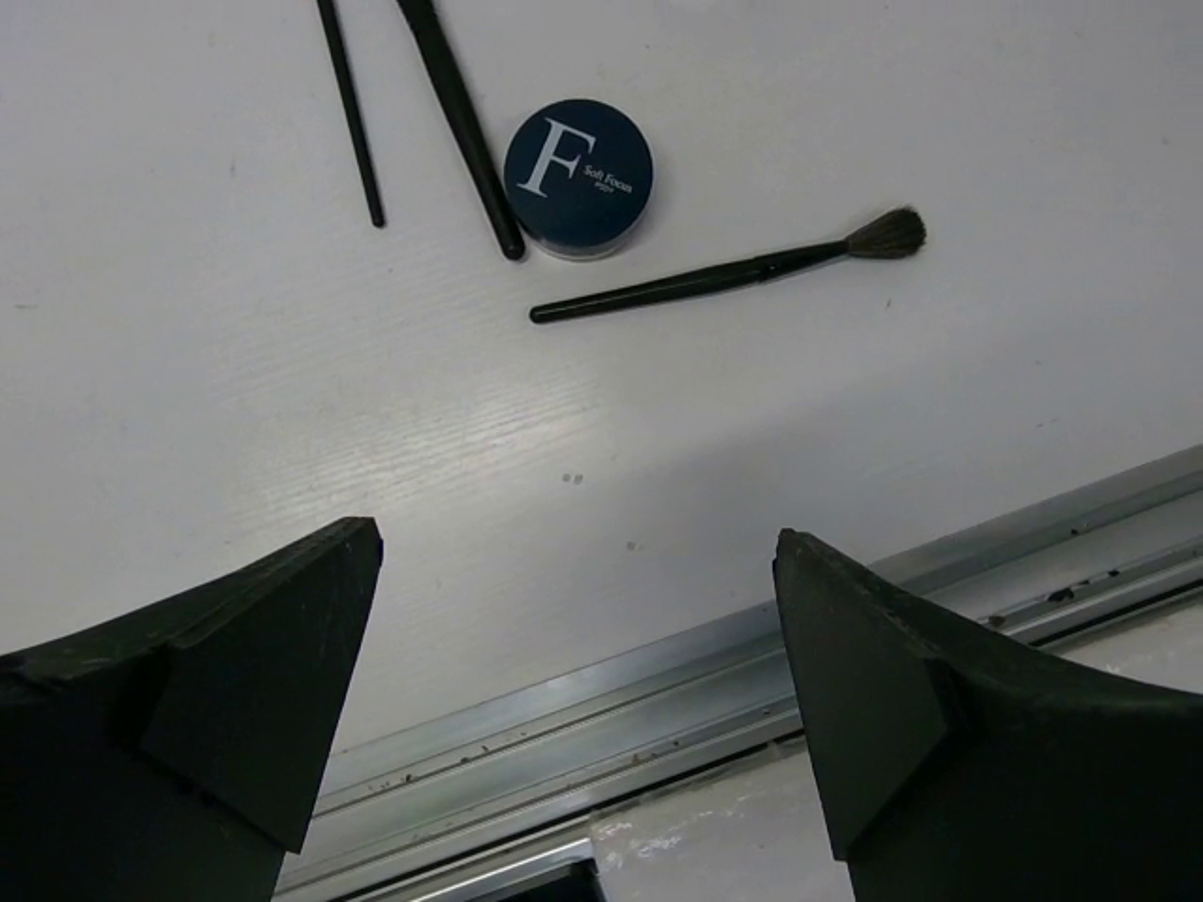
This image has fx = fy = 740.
The 3D distance between the slim black stick at (350, 113) and the thicker black handle at (459, 123) comes to 2.0 inches.
The camera sees the slim black stick at a depth of 13.1 inches.
The segment joining the dark-blue compact at (578, 173) and the brush at (734, 277) has a length of 3.2 inches.
The scene depth at the metal rail is 13.3 inches.
To grasp the dark-blue compact, the gripper must open about 2.4 inches.
